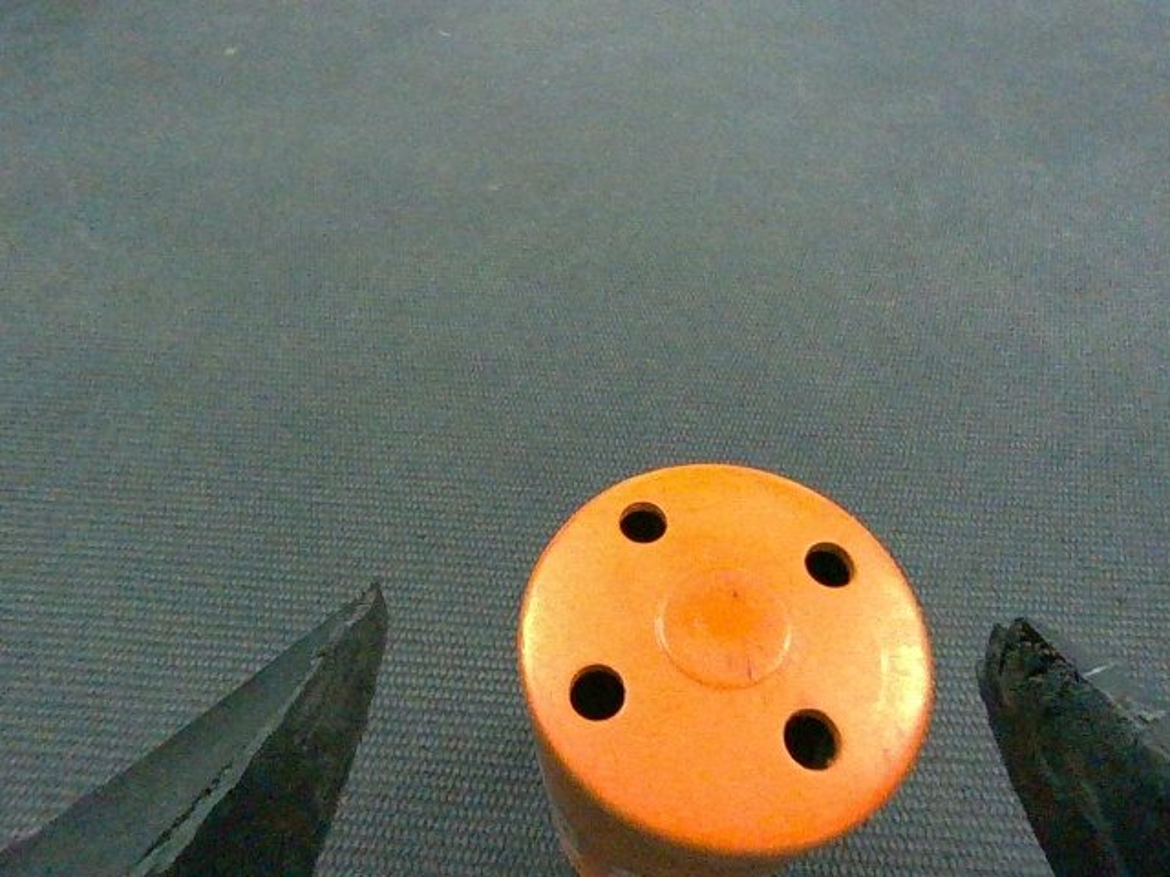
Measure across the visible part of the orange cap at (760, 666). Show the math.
Physical span ~ 4.2 cm
Opposite edges: (522, 681), (929, 657)
Apparent span = sqrt((929 - 522)**2 + (681 - 657)**2) = 408 px
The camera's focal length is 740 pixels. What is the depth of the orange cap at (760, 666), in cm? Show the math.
Distance = focal length * physical span / apparent span = 740 * 4.2 / 408 = 7.6 cm
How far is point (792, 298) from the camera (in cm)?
23.7
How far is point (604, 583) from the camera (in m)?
0.079
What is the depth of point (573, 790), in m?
0.072
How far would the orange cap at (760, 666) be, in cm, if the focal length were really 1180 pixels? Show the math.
Distance = focal length * physical span / apparent span = 1180 * 4.2 / 408 = 12.1 cm
